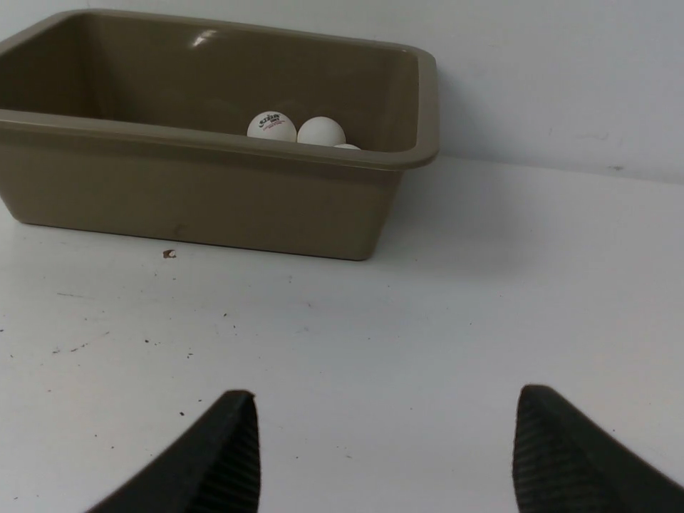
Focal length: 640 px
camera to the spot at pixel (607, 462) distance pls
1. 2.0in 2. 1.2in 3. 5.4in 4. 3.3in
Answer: 4
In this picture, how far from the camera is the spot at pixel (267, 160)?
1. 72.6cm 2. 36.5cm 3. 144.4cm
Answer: 2
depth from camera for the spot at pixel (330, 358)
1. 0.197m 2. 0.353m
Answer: 2
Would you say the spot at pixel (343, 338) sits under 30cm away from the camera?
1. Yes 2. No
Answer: 2
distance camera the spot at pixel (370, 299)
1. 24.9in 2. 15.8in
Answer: 2
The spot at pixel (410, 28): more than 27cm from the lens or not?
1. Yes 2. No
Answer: 1
